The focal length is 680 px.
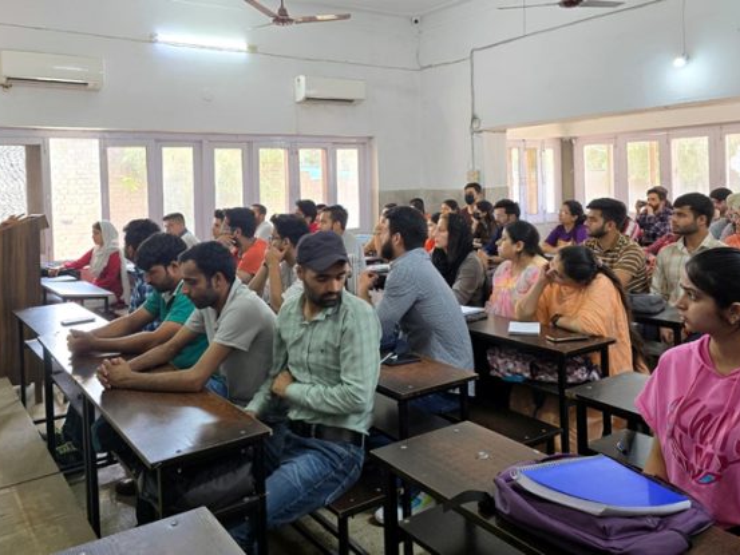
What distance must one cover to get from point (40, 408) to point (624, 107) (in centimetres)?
578

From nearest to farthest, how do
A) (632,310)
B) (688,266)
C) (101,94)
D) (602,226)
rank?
(688,266)
(632,310)
(602,226)
(101,94)

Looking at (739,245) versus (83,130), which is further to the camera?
(83,130)

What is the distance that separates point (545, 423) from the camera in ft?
9.54

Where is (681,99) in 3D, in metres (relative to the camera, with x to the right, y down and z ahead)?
(2.85, -1.63, 6.28)

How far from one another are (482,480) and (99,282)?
17.6 ft

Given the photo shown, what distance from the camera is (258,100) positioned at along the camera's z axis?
25.3 feet

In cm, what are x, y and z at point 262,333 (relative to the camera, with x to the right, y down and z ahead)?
(-38, 20, 240)

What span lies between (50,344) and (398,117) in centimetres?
657

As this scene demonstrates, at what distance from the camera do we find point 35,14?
6.34 m

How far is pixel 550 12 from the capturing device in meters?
7.35

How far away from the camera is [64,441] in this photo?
139 inches

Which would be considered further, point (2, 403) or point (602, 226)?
point (602, 226)

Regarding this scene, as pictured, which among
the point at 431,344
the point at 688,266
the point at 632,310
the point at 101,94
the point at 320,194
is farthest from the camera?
the point at 320,194

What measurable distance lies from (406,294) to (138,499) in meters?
1.33

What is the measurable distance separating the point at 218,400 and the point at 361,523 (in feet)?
3.35

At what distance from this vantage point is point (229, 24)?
7.44m

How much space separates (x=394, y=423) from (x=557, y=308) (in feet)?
3.87

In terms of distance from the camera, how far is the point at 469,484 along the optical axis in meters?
1.53

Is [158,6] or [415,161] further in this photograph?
[415,161]

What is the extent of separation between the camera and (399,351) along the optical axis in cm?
292

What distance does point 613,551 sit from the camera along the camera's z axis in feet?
3.76

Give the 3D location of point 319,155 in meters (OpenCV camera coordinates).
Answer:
(-0.63, -1.52, 8.49)
